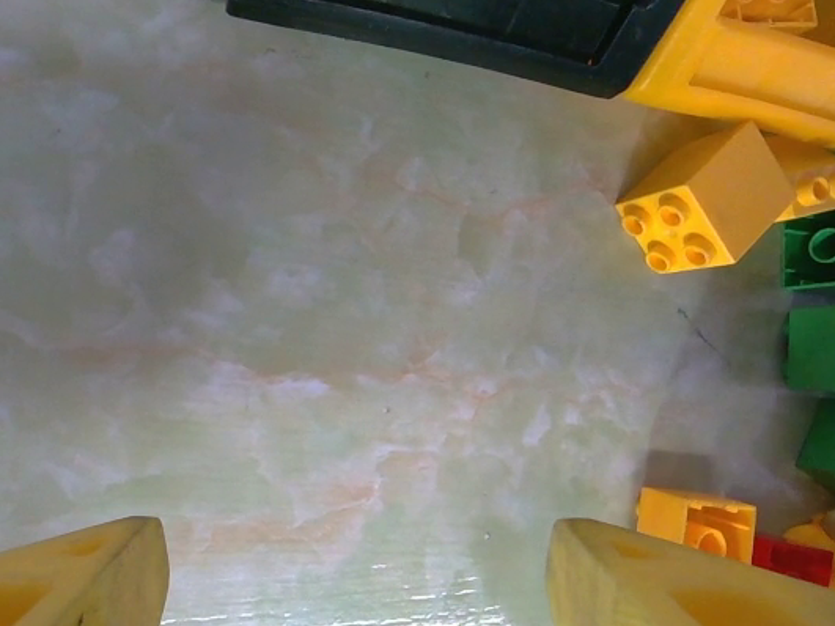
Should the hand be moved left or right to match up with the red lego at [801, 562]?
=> Right.
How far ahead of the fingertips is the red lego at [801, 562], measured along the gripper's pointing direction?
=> 7.9 cm.
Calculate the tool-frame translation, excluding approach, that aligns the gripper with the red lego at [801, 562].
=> Right by 15.5 cm; down by 10.6 cm.
